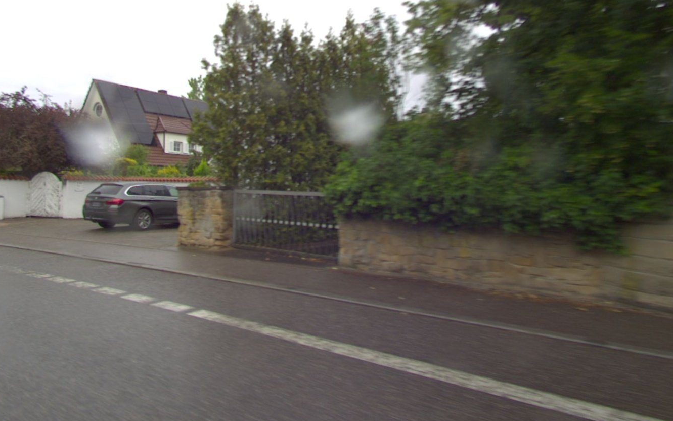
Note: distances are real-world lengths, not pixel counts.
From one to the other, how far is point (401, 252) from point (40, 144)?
16.8 metres

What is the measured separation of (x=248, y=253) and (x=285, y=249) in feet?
3.59

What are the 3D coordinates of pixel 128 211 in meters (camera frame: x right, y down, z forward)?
(-6.10, 0.04, 14.39)

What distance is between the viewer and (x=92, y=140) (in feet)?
64.3

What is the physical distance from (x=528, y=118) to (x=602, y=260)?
6.88 ft

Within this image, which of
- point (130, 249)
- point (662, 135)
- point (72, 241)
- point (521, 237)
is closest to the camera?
point (662, 135)

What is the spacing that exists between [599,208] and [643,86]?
1.29 metres

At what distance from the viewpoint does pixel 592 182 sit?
581 cm

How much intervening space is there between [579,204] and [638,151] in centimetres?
78

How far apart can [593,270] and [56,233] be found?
14071 millimetres

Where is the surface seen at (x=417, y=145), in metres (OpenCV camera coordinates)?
(1.22, -0.96, 7.72)

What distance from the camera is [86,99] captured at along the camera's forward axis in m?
38.7

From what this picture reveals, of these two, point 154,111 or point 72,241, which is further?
point 154,111

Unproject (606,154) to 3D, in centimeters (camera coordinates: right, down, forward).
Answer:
(291, -61, 571)

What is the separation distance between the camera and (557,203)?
5.95 meters

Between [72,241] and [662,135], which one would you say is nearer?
[662,135]

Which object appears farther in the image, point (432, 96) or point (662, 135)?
point (432, 96)

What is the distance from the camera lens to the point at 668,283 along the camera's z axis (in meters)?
5.45

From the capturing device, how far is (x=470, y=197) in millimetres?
6518

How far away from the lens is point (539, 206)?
6130mm

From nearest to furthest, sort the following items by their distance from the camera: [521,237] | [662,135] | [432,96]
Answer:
1. [662,135]
2. [521,237]
3. [432,96]

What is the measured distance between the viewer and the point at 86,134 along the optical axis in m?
19.5

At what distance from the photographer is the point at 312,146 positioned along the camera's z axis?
1157 cm
